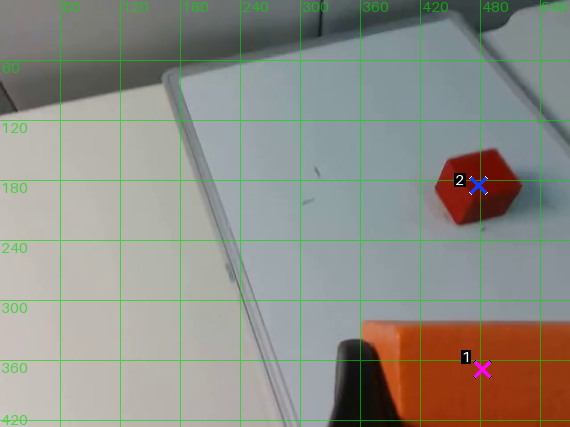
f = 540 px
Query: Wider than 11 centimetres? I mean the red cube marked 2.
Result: Nope
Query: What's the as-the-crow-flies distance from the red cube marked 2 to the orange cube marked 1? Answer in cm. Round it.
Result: 43
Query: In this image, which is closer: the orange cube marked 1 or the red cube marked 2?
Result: orange cube
